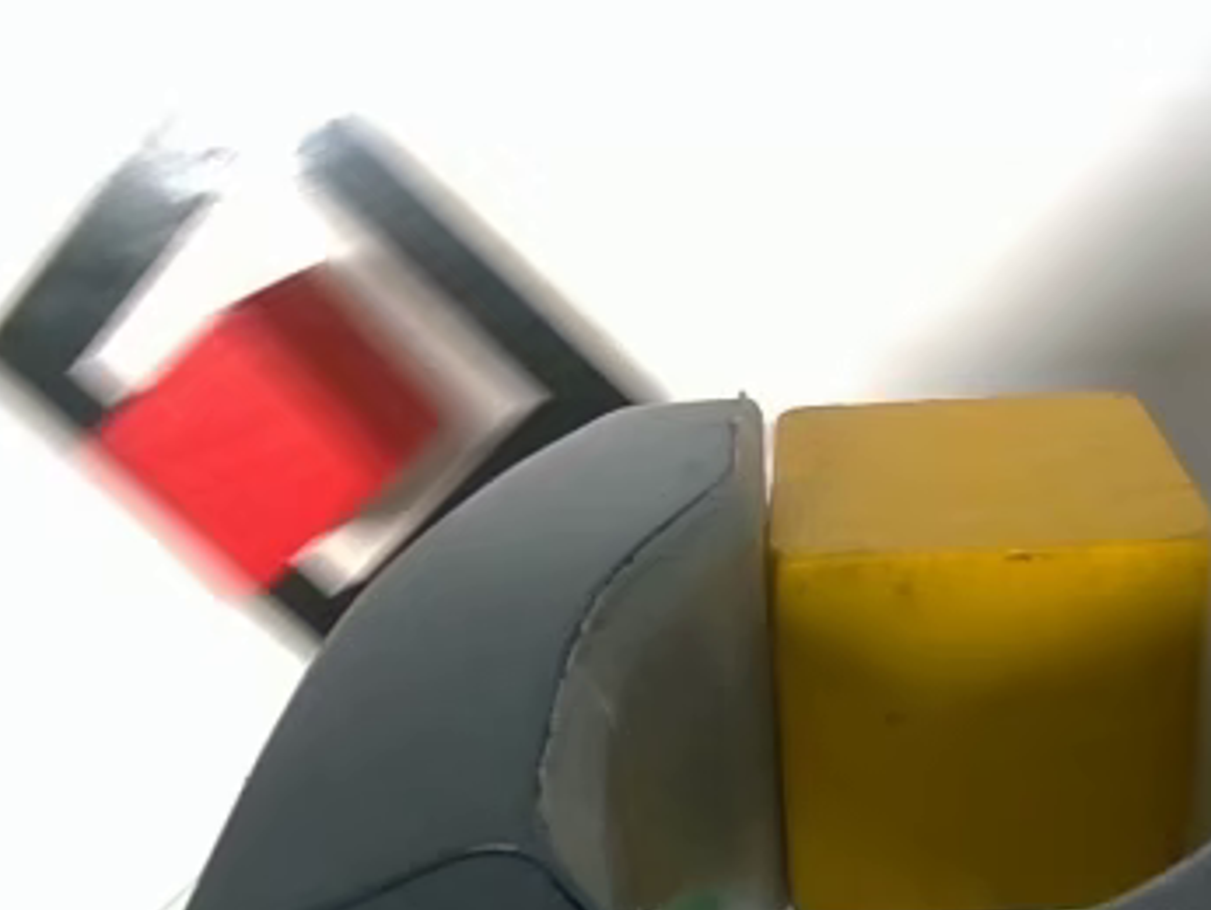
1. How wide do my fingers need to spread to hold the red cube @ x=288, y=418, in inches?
That'd be about 2.0in.
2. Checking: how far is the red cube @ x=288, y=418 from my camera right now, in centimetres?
Around 23.6cm.
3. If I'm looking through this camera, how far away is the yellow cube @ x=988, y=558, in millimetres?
That's 104mm.
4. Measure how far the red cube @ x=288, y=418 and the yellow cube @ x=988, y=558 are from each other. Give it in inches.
Straight line: 6.6in.
